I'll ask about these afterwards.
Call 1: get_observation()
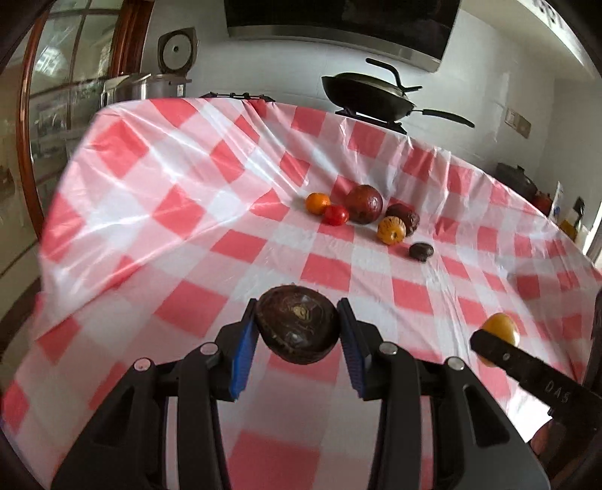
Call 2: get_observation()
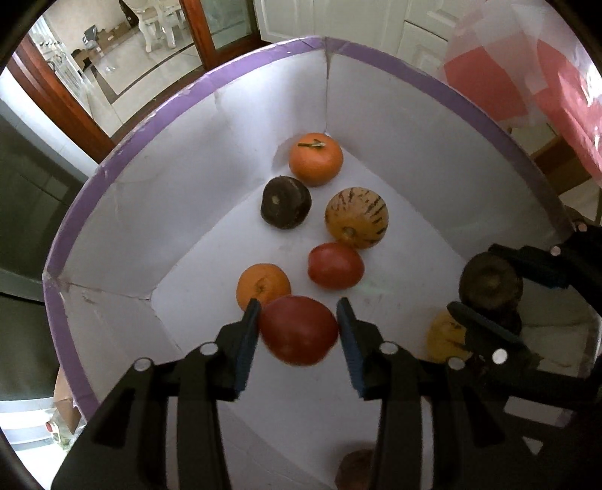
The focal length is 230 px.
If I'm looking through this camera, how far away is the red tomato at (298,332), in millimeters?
92 mm
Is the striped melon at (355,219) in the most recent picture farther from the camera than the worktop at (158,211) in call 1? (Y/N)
N
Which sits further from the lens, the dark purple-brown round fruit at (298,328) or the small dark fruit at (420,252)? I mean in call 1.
The small dark fruit
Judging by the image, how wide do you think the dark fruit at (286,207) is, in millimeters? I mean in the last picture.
39 mm
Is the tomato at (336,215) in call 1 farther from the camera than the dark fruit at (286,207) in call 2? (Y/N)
Y
